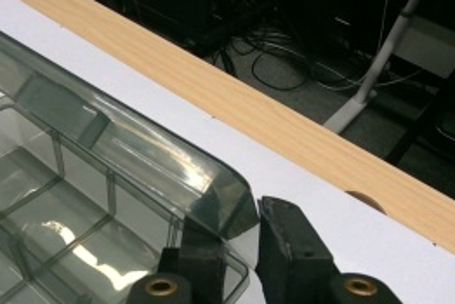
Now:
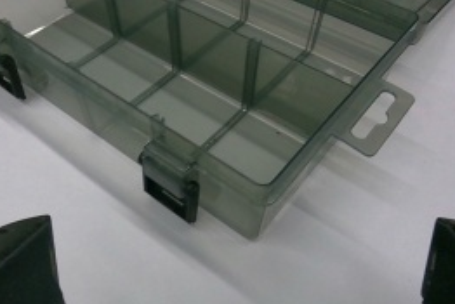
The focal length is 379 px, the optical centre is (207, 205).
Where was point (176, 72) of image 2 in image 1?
[26, 281]
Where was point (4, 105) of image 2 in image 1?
out of view
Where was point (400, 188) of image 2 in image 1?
out of view
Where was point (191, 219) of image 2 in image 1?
out of view
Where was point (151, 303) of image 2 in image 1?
out of view
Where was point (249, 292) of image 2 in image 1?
out of view
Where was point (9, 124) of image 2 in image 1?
out of view
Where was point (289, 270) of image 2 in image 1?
out of view
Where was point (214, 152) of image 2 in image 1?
out of view
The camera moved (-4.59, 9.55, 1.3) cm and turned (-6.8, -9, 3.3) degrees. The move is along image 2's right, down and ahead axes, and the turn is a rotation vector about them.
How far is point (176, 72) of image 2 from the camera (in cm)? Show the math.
In image 1: (26, 281)
Lens distortion: small
Corrected for the turn = (26, 281) rotated by (6.8, 9, -3.3) degrees = (100, 240)
Shift in y = 240 - 72 = 168 px
Pixels from centre = 240 - 205 = 35 px
Depth = (focal length · move down - pixels from centre · move ahead) / shift = (379 · 9.55 - 35 · 1.3) / 168 = (3619.45 - 45.5) / 168 = 3573.95 / 168 = 21.3 cm
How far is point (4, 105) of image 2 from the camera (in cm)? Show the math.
In image 1: out of view, so can't triangulate
Depth ≈ 20.1 cm
